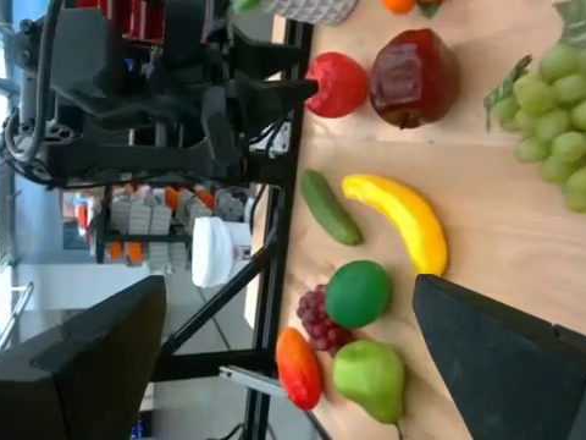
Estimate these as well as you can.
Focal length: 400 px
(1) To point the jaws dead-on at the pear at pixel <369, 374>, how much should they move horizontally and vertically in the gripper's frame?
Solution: 0.110 m to the right, 0.230 m down
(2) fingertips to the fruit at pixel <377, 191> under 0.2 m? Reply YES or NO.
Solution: NO
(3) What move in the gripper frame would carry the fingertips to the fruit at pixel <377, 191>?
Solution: 0.126 m to the right, 0.062 m down, 0.314 m forward
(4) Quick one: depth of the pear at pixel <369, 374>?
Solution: 0.400 m
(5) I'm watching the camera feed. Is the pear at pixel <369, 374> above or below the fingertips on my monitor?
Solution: below
